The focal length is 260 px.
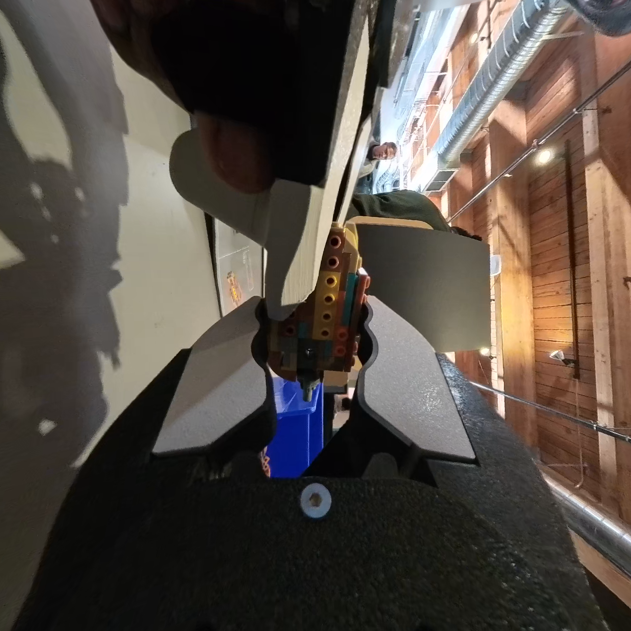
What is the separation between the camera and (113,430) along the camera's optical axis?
6.5cm

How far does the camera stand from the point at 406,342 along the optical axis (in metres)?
0.097

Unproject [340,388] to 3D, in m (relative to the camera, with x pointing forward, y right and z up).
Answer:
(2.311, 0.222, -0.641)

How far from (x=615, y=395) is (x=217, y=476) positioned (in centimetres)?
305.4

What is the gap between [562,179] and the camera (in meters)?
2.848

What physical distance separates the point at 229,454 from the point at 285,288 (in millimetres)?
55

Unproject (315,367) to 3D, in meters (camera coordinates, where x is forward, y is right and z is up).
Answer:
(0.126, 0.000, -0.025)

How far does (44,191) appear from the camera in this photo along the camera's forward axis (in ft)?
0.350

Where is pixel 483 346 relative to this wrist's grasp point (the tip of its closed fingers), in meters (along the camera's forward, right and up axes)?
(0.554, 0.444, -0.090)

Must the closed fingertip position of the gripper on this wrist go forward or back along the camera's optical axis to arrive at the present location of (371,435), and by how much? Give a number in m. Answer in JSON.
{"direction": "back", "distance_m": 0.073}

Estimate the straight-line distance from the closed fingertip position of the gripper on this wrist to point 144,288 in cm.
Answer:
10.7

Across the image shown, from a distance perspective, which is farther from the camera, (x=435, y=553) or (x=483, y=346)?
(x=483, y=346)

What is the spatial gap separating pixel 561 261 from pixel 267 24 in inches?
154.72

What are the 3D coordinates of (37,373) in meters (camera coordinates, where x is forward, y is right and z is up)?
(0.104, -0.109, -0.023)

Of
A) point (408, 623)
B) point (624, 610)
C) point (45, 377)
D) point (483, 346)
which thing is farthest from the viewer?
point (624, 610)

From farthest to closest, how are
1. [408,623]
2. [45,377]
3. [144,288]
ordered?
[144,288] → [45,377] → [408,623]

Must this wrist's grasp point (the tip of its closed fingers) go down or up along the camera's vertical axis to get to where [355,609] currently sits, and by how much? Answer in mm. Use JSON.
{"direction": "down", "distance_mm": 51}

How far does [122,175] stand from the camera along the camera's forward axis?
0.147 m

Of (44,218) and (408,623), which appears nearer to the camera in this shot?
(408,623)

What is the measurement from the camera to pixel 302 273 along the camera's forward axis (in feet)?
0.316

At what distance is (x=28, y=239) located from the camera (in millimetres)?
101

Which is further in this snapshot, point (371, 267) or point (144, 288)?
point (371, 267)

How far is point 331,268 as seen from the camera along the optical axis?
0.111 metres

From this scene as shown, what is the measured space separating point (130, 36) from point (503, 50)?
3.815m

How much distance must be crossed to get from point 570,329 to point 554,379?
0.609 metres

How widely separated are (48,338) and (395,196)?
4.639ft

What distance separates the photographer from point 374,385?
8.0 cm
